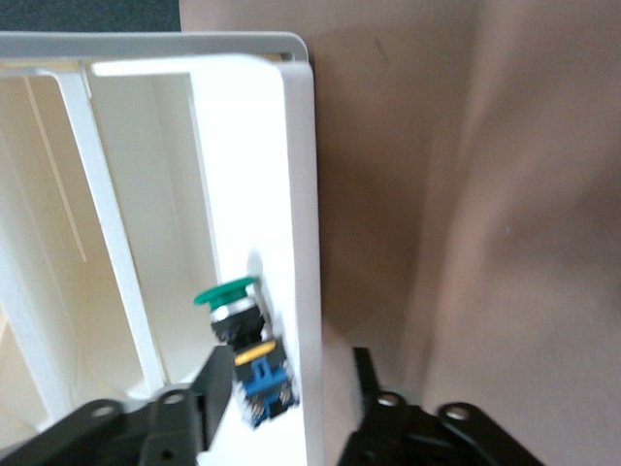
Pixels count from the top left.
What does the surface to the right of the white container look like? It is a plain brownish surface with soft shadows and lighter patches.
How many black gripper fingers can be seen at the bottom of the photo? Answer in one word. Two
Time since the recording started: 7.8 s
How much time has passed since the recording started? 7.8 seconds have passed since the recording started.
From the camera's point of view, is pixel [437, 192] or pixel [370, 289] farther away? Pixel [370, 289] is the farther one.
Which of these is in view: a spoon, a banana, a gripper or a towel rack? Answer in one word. Gripper
